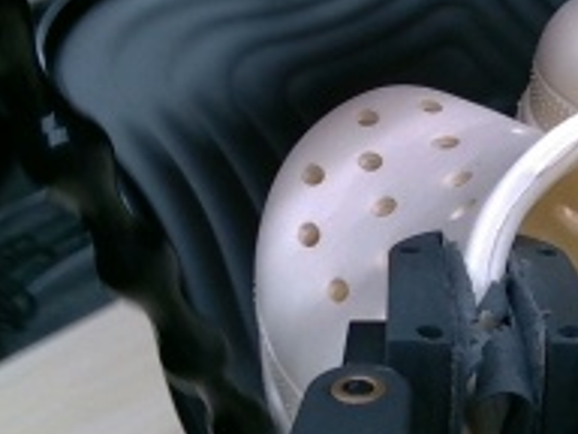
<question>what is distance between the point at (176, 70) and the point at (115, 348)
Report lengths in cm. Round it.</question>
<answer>~24 centimeters.</answer>
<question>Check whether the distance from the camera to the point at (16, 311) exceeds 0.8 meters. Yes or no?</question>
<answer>Yes.</answer>
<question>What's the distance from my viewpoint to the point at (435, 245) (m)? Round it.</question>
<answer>~0.10 meters.</answer>
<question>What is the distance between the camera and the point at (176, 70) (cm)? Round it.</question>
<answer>~31 centimeters.</answer>
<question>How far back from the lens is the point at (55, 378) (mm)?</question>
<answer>~475 millimeters.</answer>
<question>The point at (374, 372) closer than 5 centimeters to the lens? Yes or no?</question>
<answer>No.</answer>
